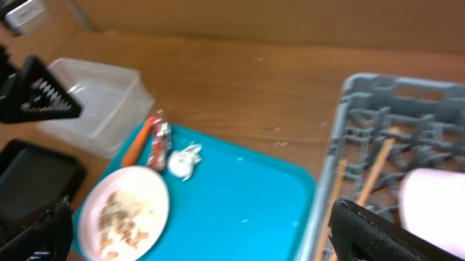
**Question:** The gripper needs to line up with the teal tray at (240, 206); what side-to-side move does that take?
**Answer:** Maybe 67 mm right.

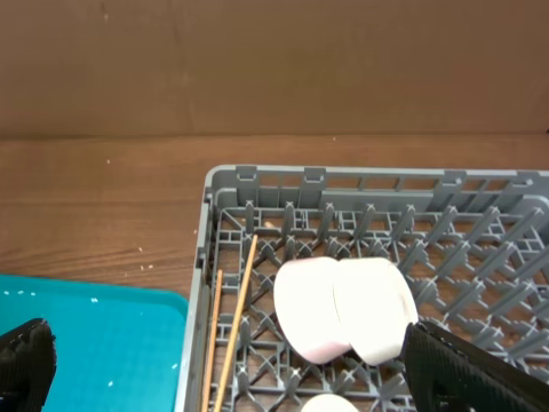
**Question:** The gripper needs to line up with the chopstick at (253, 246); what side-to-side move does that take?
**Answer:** Maybe 30 mm right.

